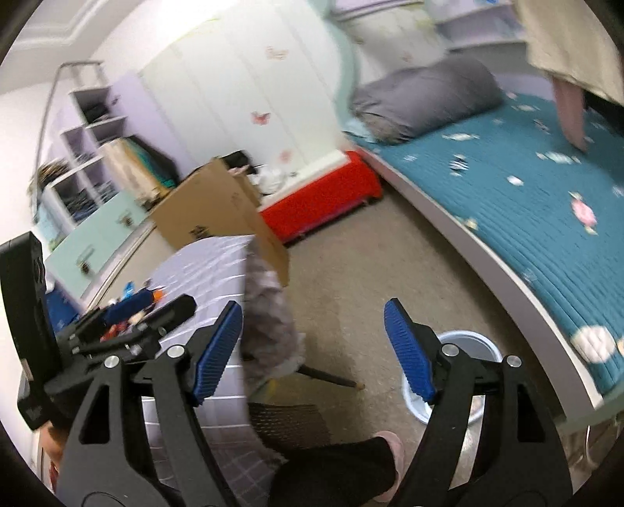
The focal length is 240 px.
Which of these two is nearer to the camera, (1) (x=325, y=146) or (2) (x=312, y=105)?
(2) (x=312, y=105)

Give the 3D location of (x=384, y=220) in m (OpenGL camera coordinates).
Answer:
(0.438, 0.128, -1.442)

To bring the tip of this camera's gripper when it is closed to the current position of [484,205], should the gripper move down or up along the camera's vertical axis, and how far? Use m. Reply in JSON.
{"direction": "up", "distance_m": 0.132}

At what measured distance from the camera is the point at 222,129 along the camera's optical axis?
1561 millimetres

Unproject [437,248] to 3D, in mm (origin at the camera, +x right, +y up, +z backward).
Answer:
(602, -36, -1057)

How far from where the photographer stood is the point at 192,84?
4.383ft

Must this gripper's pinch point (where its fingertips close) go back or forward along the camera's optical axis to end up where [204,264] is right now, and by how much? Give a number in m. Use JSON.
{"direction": "forward", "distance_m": 0.272}

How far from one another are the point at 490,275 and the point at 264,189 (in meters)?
1.450

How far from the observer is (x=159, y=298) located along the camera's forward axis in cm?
40.3

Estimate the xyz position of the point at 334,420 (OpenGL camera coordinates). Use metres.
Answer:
(0.076, -0.647, -0.689)

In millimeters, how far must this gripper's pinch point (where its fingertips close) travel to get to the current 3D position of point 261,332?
322

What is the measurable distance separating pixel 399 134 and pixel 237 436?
1.247 meters

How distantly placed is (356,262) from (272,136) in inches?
42.99

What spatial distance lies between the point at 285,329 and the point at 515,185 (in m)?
0.721

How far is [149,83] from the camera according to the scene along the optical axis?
124.0 cm

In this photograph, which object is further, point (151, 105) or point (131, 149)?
point (151, 105)

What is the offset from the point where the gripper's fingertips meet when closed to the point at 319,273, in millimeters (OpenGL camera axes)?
(36, -153, -1242)

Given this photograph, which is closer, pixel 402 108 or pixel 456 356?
pixel 456 356

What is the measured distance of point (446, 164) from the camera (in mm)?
768

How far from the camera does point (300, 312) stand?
1.216 meters

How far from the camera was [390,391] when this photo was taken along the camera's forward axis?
2.246ft

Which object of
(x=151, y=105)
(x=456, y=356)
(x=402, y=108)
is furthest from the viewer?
(x=151, y=105)

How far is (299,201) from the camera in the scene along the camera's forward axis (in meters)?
1.544

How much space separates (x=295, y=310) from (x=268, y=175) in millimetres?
913

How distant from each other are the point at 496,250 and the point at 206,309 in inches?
22.84

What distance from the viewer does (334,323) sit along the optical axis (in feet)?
3.447

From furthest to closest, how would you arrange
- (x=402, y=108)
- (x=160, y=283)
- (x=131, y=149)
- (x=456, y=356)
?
(x=131, y=149), (x=402, y=108), (x=160, y=283), (x=456, y=356)
